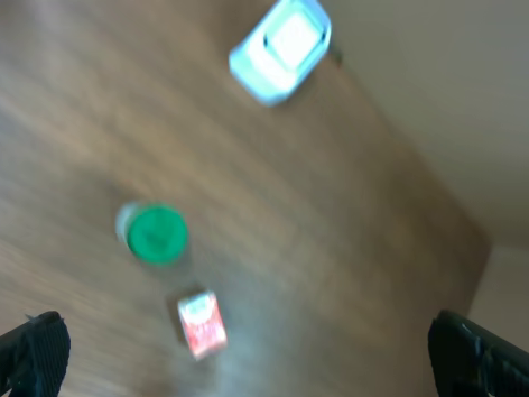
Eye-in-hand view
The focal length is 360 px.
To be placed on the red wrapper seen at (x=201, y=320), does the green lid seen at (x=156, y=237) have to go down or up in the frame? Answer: down
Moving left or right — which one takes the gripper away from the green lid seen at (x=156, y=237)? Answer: right
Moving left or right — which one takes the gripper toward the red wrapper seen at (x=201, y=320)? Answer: left
